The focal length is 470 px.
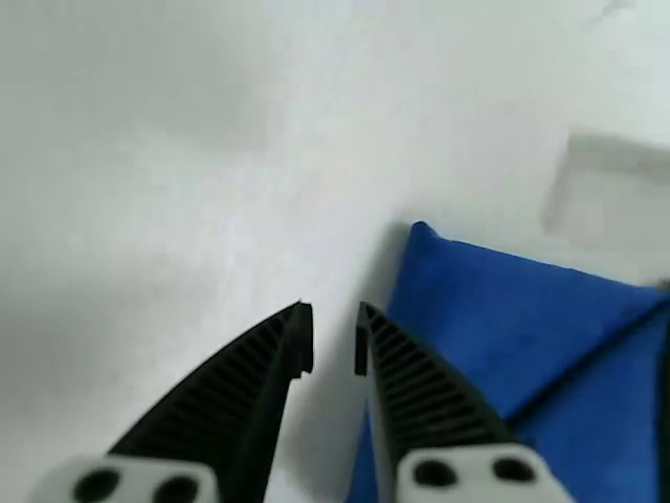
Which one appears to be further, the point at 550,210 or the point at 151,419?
the point at 550,210

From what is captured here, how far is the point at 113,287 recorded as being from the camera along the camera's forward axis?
0.178m

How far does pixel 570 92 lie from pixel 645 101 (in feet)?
0.100

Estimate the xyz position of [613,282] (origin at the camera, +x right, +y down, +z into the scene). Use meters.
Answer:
(0.111, 0.012, 0.190)

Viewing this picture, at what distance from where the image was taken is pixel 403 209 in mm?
181

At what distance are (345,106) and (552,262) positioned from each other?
0.101 m

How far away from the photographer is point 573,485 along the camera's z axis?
8.01 inches

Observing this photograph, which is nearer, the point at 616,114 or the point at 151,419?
the point at 151,419

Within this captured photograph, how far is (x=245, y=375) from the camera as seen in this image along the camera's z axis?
101 mm

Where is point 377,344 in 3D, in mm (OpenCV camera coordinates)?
(10, 22, 113)

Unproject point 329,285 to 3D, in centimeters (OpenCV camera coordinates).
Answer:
(-0.2, 1.3, 18.3)

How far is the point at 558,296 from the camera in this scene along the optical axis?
0.189 meters

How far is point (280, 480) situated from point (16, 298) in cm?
12.4

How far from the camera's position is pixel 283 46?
170 millimetres

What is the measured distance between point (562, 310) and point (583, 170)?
0.056 meters

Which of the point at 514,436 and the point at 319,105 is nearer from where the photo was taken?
the point at 514,436

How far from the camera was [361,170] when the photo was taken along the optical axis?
17.8 cm

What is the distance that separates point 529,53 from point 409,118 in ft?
0.164

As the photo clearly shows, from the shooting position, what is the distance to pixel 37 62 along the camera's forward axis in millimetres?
164

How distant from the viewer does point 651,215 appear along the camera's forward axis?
7.41 inches

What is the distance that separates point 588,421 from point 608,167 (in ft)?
0.344
